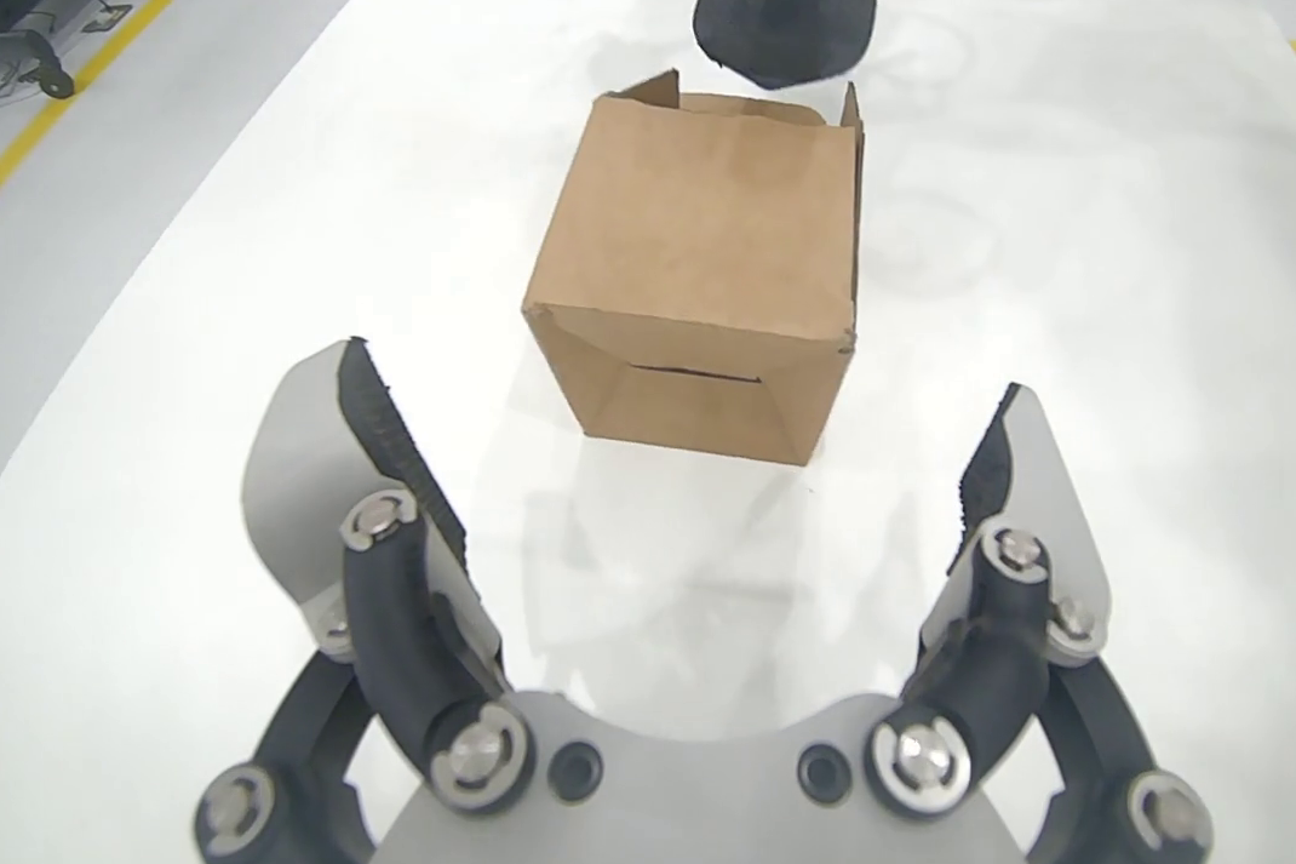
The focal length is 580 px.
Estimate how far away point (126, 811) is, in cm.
14.6
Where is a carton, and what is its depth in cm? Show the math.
Pixel: (689, 298)
Opposite edges: (540, 250), (856, 278)
Span in the image = sqrt((856 - 540)^2 + (278 - 250)^2) = 317 px
Actual span ≈ 8.0 cm
Depth = focal length * actual span / span in the image = 580 * 8.0 / 317 = 14.6 cm
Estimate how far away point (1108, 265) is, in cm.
25.3
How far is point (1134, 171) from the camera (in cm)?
28.3
